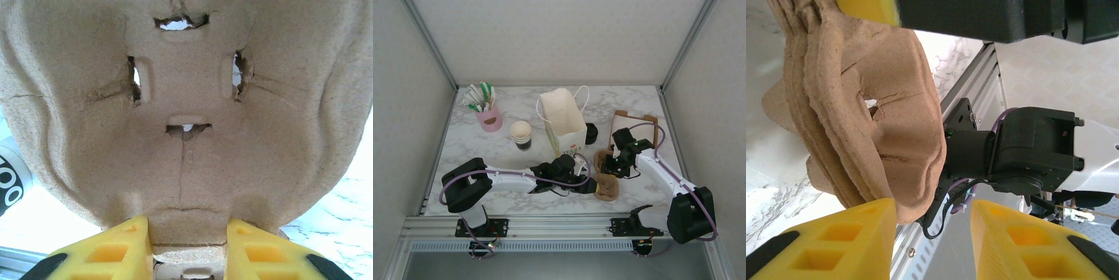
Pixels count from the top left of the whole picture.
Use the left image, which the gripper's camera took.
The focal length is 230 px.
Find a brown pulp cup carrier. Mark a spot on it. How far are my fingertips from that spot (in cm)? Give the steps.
Where the fingertips would meet: at (188, 230), depth ≈ 9.3 cm
Brown pulp cup carrier: at (186, 105), depth ≈ 10.3 cm
Forward = object depth - fingertip depth = 10.3 - 9.3 = 1.0 cm
Right of the fingertips ≈ 0.0 cm
Down from the fingertips ≈ -5.2 cm
Distance = √(forward² + right² + down²) = √(1.0² + 0.0² + (-5.2)²) = 5.3 cm
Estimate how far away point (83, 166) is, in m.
0.087
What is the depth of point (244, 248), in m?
0.068
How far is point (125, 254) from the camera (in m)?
0.070
